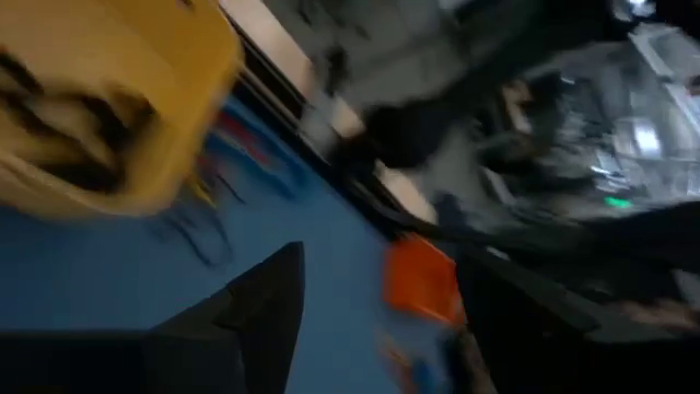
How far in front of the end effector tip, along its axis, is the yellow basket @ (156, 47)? Close to 24.1 centimeters.
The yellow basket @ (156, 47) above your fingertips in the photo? Yes.
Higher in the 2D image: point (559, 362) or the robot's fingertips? The robot's fingertips are higher in the 2D image.
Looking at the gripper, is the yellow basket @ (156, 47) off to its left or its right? I'd say left.
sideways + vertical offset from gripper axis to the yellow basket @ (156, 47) The gripper should go 18.4 centimeters to the left and 7.6 centimeters up.
